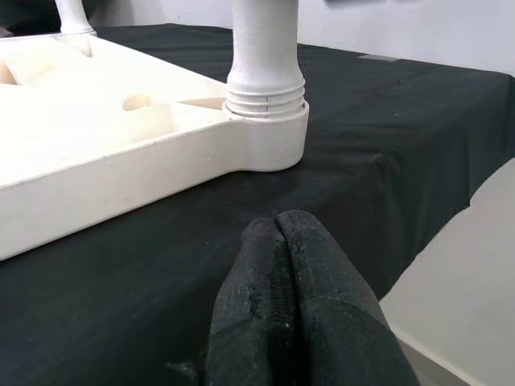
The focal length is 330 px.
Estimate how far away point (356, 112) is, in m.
0.291
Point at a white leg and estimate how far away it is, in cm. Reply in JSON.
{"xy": [265, 82], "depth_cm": 19.9}
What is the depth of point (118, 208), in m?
0.162
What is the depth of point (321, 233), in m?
0.078
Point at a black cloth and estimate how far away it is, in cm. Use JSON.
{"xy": [106, 305], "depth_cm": 12.8}
